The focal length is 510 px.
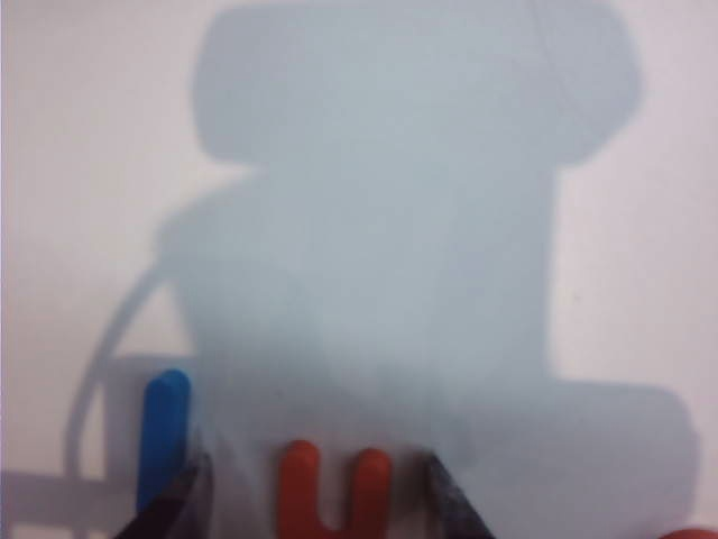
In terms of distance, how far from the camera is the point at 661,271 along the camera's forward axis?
0.087 meters

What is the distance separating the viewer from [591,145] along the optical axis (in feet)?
0.280

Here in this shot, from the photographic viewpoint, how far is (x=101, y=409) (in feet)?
0.340

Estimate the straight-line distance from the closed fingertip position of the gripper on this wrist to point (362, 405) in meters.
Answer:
0.014

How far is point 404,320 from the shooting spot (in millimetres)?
93

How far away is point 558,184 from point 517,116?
0.013 meters

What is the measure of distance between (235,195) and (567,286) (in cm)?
6.2

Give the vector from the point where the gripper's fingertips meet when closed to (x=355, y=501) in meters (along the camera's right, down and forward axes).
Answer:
(0.007, 0.007, 0.000)

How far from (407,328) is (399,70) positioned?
4.5 cm

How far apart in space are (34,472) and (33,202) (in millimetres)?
57

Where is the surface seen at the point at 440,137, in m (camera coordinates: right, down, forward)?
(0.013, -0.023, 0.088)

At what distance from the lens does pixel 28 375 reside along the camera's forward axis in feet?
0.344

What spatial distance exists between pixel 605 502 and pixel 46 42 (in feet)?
0.438

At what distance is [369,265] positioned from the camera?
93 mm

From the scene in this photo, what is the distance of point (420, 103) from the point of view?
0.088 meters

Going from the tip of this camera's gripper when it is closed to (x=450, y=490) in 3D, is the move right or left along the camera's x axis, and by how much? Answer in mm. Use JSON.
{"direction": "right", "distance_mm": 23}

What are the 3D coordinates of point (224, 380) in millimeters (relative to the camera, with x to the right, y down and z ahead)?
(-27, 22, 99)

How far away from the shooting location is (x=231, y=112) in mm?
92

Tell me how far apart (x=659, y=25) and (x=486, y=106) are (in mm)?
29

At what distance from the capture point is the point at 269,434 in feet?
0.327

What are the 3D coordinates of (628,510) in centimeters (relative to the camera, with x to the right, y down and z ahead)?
(4.8, 4.4, 9.3)
